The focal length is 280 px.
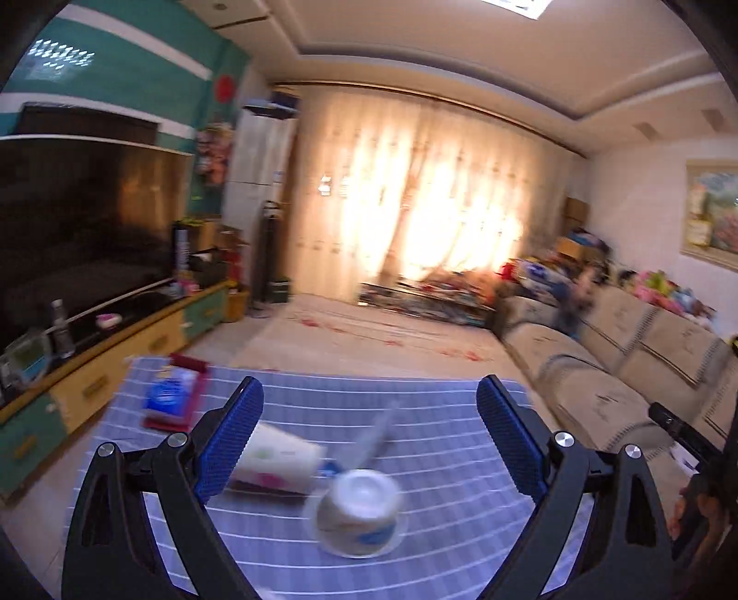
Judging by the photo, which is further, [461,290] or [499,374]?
[461,290]

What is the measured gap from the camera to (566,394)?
1.176 meters

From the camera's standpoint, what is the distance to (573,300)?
1984 mm

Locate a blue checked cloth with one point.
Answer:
(438, 462)

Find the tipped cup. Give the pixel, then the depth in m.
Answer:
[282, 462], 0.223 m

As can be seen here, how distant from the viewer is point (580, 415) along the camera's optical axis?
100.0 centimetres

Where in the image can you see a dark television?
(83, 222)

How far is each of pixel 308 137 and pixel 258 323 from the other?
1.869m

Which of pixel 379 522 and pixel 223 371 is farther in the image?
pixel 223 371

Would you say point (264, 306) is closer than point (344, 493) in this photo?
No

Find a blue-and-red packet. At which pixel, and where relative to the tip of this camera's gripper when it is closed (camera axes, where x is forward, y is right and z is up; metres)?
[173, 399], offset (0.140, -0.232, -0.080)

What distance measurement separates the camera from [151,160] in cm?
110.2

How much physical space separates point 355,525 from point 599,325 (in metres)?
2.276

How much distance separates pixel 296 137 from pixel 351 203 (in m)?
0.922

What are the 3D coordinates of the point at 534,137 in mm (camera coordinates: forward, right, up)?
(2218, 1770, 1760)

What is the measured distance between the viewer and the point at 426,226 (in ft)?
8.761

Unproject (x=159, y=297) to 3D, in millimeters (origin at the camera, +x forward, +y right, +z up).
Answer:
(1328, -1202, 41)

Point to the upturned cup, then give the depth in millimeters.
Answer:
(360, 513), 185 millimeters

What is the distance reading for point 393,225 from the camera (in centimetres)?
268.5

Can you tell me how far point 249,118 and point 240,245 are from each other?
112.6 centimetres

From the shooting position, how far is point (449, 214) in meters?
2.609

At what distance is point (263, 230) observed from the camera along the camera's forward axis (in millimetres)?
2149
